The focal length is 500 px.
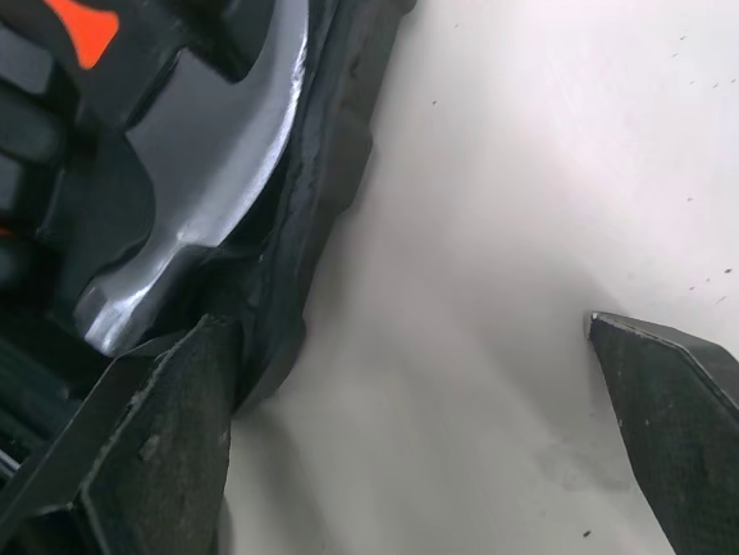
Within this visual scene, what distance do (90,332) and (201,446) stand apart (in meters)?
0.044

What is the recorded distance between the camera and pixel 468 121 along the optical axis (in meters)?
0.108

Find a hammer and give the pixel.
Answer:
(204, 186)

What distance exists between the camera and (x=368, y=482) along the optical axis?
116 mm

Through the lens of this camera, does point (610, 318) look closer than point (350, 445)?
Yes

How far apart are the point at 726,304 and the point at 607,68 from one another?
5.2 cm

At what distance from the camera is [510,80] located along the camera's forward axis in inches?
4.17

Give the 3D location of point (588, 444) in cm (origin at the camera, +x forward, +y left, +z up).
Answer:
(10.0, -4.4, -3.4)

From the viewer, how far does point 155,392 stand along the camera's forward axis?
0.211 ft

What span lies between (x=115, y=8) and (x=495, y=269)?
0.092 metres

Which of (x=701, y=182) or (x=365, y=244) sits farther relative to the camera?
(x=365, y=244)

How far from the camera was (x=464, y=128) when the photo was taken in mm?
109

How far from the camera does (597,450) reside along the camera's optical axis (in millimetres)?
100

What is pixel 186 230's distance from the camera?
0.319 ft

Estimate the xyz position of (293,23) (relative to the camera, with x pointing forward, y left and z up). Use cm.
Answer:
(8.8, 1.3, 4.4)

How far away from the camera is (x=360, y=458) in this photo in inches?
4.61

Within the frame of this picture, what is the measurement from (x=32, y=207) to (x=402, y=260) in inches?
3.61

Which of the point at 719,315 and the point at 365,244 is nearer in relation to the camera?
the point at 719,315
